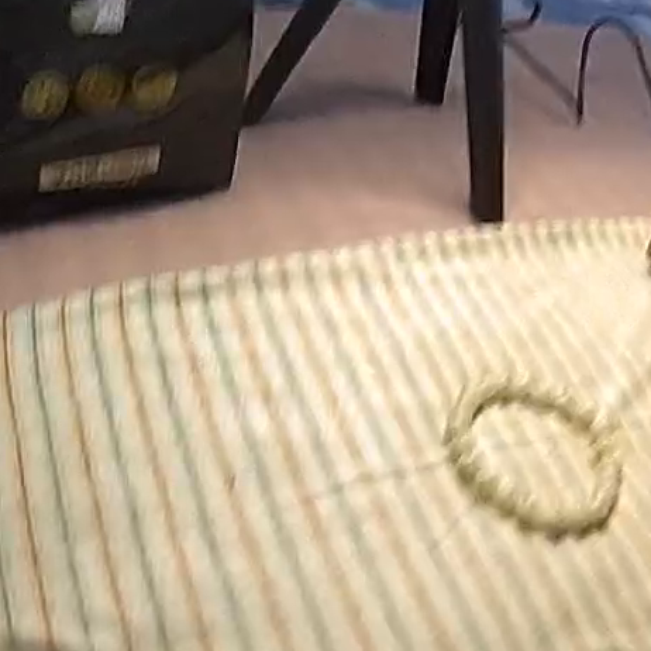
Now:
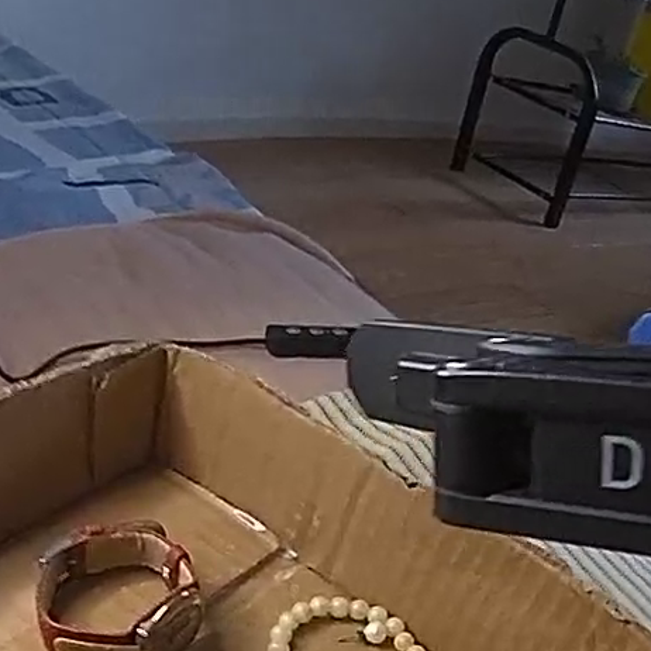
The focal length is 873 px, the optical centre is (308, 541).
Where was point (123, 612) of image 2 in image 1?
out of view
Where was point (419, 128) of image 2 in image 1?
out of view
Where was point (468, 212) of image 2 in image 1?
out of view
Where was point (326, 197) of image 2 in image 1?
out of view
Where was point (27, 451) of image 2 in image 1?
out of view
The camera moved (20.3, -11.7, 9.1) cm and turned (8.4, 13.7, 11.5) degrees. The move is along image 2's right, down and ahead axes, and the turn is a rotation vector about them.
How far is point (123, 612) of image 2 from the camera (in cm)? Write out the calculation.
Match in image 1: out of view, so can't triangulate
Depth ≈ 31.2 cm
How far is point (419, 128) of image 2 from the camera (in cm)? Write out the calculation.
Match in image 1: out of view, so can't triangulate
Depth ≈ 202.9 cm
